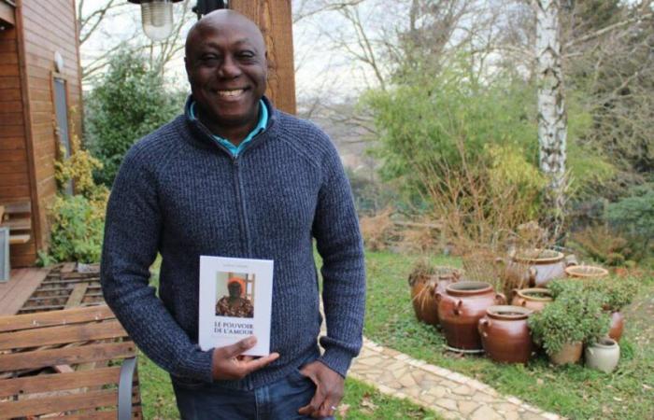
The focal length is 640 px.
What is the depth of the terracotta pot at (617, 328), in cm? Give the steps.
Edges: (618, 311), (614, 340)
Physical span: about 22.6 cm
Apparent span = sqrt((618 - 614)^2 + (340 - 311)^2) = 29 px
Depth = focal length * physical span / apparent span = 640 * 22.6 / 29 = 498.8 cm
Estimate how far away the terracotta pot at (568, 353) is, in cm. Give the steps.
Edges: (550, 356), (582, 352)
Physical span: about 23.8 cm
Apparent span = sqrt((582 - 550)^2 + (356 - 352)^2) = 32 px
Depth = focal length * physical span / apparent span = 640 * 23.8 / 32 = 476.0 cm
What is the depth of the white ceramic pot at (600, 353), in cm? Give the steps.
Edges: (606, 337), (606, 373)
Physical span: about 26.7 cm
Apparent span = 373 - 337 = 36 px
Depth = focal length * physical span / apparent span = 640 * 26.7 / 36 = 474.7 cm
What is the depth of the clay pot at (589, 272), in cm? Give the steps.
Edges: (564, 271), (608, 271)
Physical span: about 38.9 cm
Apparent span = 608 - 564 = 44 px
Depth = focal length * physical span / apparent span = 640 * 38.9 / 44 = 565.8 cm
